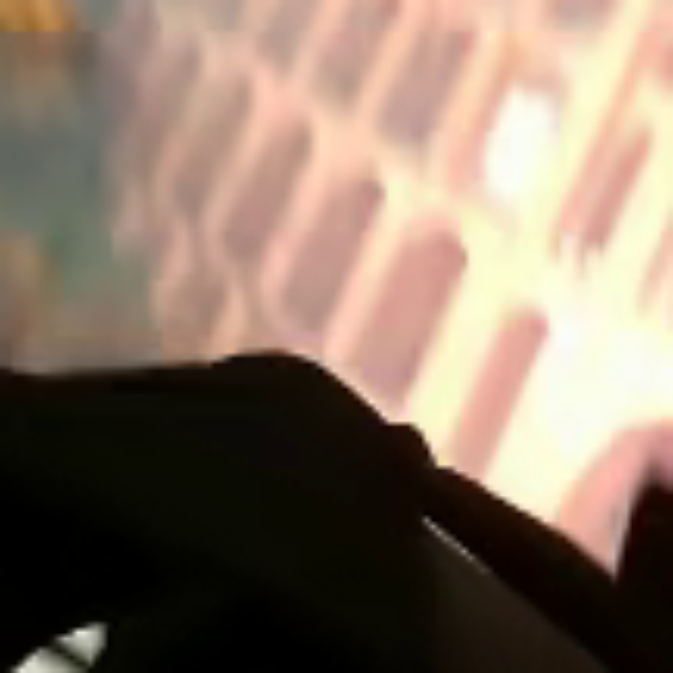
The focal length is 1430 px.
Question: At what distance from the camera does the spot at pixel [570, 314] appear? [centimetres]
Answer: 67.9

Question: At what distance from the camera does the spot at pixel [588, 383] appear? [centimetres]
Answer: 66.3

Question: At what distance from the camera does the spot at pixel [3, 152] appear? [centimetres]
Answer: 89.1

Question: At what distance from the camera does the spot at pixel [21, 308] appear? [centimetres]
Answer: 83.6

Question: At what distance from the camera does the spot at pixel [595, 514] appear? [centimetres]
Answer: 63.9

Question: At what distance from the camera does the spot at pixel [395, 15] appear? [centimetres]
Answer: 80.6

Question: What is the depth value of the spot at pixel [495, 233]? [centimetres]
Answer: 71.7

